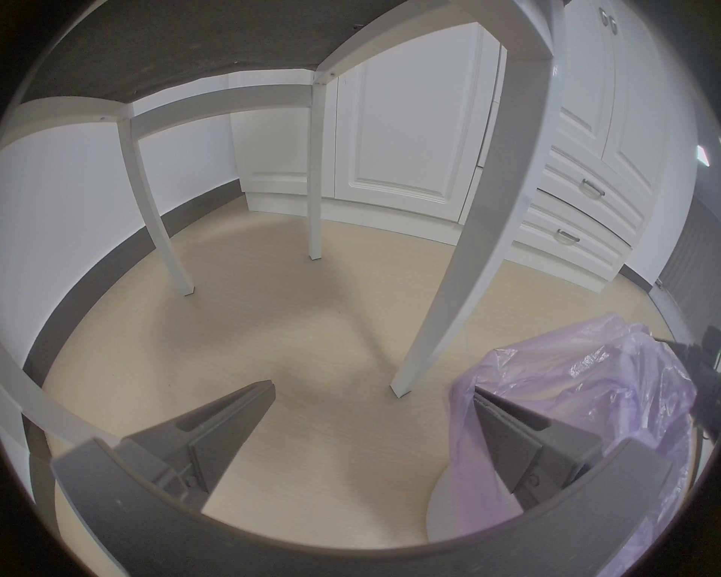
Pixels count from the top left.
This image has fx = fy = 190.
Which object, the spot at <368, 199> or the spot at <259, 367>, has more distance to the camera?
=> Comparing the spot at <368, 199> with the spot at <259, 367>, the object at greater depth is the spot at <368, 199>.
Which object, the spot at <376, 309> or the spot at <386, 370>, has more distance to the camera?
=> Comparing the spot at <376, 309> with the spot at <386, 370>, the object at greater depth is the spot at <376, 309>.
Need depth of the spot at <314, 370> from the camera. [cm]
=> Measured from the camera, the spot at <314, 370> is 28 centimetres away.
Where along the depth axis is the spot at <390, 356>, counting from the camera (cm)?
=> Looking through the camera, the spot at <390, 356> is about 31 centimetres away.
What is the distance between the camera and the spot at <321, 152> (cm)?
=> From where the picture was taken, the spot at <321, 152> is about 32 centimetres away.
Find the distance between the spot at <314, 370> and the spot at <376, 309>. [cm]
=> The distance separating the spot at <314, 370> and the spot at <376, 309> is roughly 17 centimetres.
